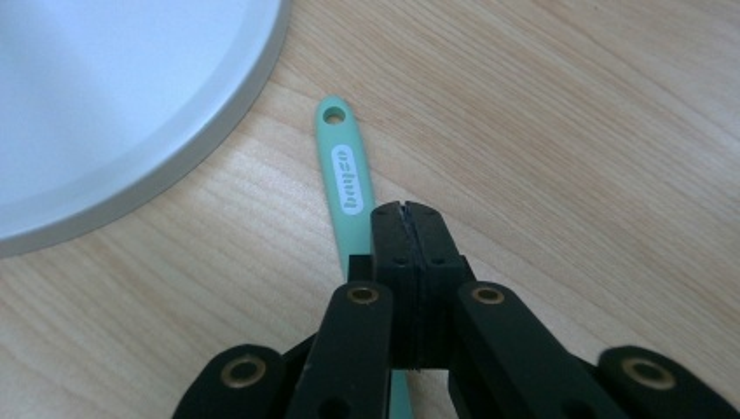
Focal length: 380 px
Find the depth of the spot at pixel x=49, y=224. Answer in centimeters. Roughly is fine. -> 11 centimetres
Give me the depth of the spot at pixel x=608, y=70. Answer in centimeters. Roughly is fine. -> 15 centimetres
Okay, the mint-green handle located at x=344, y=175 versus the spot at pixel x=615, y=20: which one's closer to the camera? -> the mint-green handle located at x=344, y=175
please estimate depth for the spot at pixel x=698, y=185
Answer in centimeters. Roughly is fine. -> 13 centimetres
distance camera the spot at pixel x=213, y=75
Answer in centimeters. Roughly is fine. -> 13 centimetres
